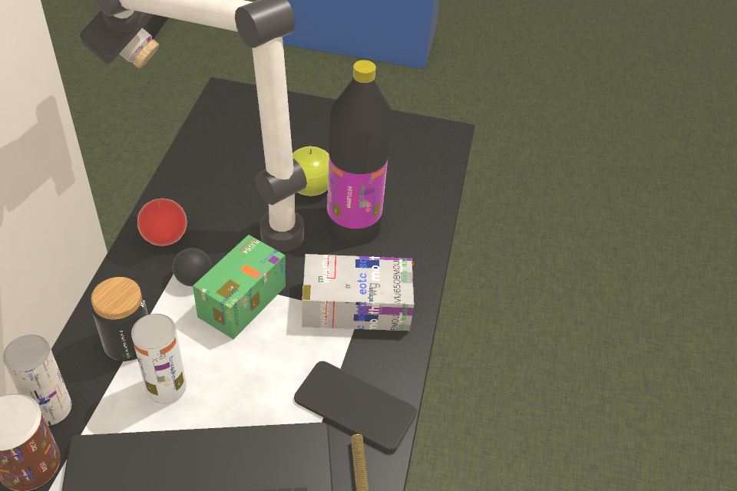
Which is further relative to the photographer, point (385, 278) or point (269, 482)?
point (385, 278)

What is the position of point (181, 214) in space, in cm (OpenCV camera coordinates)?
(-28.6, -4.8, 123.9)

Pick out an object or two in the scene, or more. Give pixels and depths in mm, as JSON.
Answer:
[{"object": "can", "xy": [25, 444], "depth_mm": 917}]

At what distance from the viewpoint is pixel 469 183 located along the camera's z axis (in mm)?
2603

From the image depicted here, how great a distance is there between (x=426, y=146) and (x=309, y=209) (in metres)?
0.27

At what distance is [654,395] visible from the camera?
2102mm

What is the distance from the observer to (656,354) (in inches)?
86.31

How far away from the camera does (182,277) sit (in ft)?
3.86

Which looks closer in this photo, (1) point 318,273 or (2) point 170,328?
(2) point 170,328

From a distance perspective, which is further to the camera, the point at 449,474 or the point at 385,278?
the point at 449,474

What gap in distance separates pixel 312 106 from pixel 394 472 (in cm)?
75.0

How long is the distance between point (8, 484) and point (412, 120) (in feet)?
2.99

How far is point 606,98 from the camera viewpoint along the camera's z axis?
2.96 meters

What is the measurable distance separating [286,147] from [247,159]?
0.29 m

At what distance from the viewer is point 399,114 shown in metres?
1.52

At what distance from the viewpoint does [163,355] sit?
3.264 ft

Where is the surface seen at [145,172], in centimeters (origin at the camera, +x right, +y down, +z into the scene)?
(-70.2, -23.1, 254.6)

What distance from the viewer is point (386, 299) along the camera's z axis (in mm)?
1136
